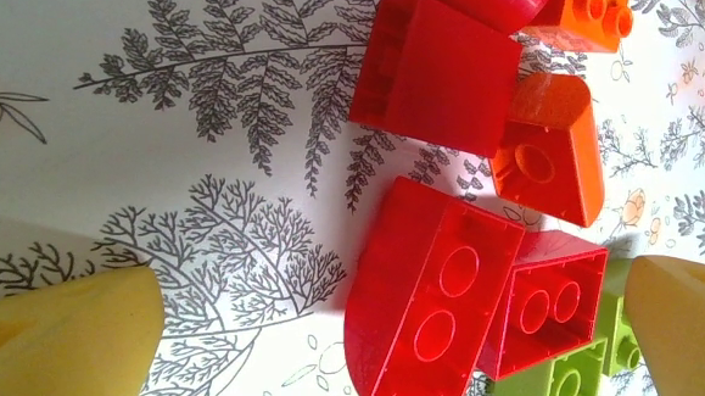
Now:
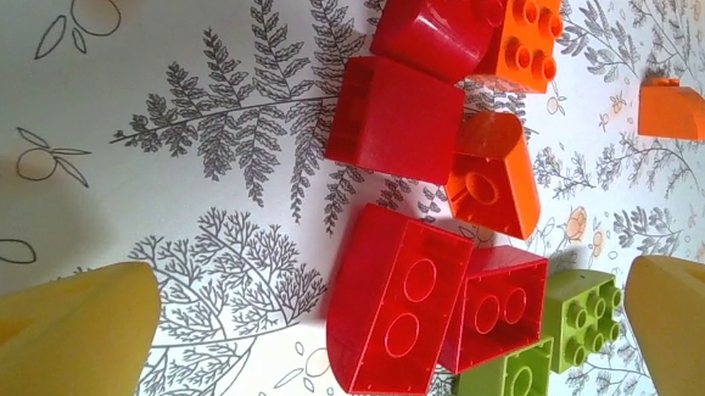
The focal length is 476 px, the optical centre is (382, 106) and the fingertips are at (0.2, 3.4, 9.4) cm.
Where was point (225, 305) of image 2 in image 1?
[223, 291]
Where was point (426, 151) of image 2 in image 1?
[473, 116]
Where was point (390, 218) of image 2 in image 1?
[426, 196]
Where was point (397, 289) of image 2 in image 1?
[432, 281]
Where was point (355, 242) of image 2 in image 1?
[382, 222]
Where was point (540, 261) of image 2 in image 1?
[598, 251]
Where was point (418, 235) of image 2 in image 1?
[459, 218]
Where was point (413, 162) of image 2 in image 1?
[456, 129]
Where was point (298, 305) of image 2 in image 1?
[312, 292]
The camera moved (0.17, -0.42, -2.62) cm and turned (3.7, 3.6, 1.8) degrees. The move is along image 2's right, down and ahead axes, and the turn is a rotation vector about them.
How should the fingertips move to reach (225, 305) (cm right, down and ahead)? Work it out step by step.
Match in image 1: (223, 291)
Lens distortion: small
With the camera's turn undone = (223, 291) rotated by (-3.7, -3.6, -1.8) degrees = (191, 338)
Disparity in x = 191 − 225 = -34 px
Pixels from centre = 191 − 382 = -191 px
Depth = (focal length × move right − pixels from centre × move ahead) ÷ disparity = (476 × 0.17 − (-191) × (-2.62)) ÷ (-34) = (80.92 − 500.42) ÷ (-34) = -419.5 ÷ (-34) = 12.3 cm
Right of the camera = (x − centre x) × depth ÷ focal length = (225 − 382) × 12.3 ÷ 476 = -4.1 cm
Down from the camera = (y − centre y) × depth ÷ focal length = (305 − 106) × 12.3 ÷ 476 = 5.1 cm
From the fingertips = (right, down, depth) − fingertips = (-4.1, 5.1, 12.3) − (0.2, 3.4, 9.4) = (-4.3, 1.7, 2.9) cm
Would closing now pinch that exact spot? no
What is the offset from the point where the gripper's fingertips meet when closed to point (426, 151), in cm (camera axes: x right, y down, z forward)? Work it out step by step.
Match in image 1: (473, 116)
Lens distortion: small
With the camera's turn undone = (473, 116) rotated by (-3.7, -3.6, -1.8) degrees = (443, 144)
Disparity in x = 443 − 426 = 17 px
Pixels from centre = 443 − 382 = 61 px
Depth = (focal length × move right − pixels from centre × move ahead) ÷ disparity = (476 × 0.17 − 61 × (-2.62)) ÷ 17 = (80.92 − (-159.82)) ÷ 17 = 240.74 ÷ 17 = 14.2 cm
Right of the camera = (x − centre x) × depth ÷ focal length = (426 − 382) × 14.2 ÷ 476 = 1.3 cm
Down from the camera = (y − centre y) × depth ÷ focal length = (151 − 106) × 14.2 ÷ 476 = 1.3 cm
From the fingertips = (right, down, depth) − fingertips = (1.3, 1.3, 14.2) − (0.2, 3.4, 9.4) = (1.1, -2.1, 4.8) cm
Would closing now pinch that exact spot? no
